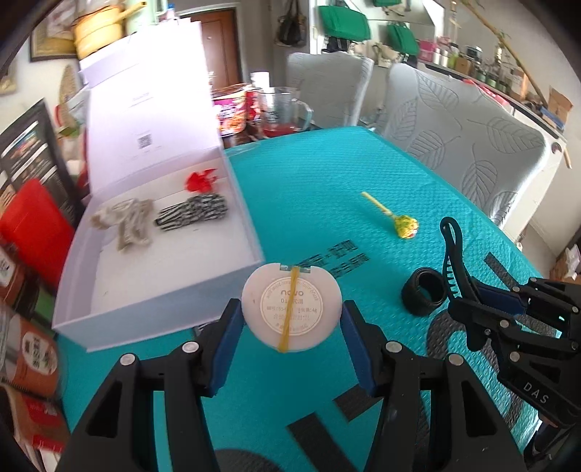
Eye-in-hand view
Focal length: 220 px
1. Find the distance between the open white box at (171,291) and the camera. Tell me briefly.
About 134 millimeters from the camera.
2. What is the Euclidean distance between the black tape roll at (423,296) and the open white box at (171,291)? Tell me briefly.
Roughly 192 millimeters in a straight line.
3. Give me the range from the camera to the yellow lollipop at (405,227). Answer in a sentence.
I'd estimate 217 millimeters.
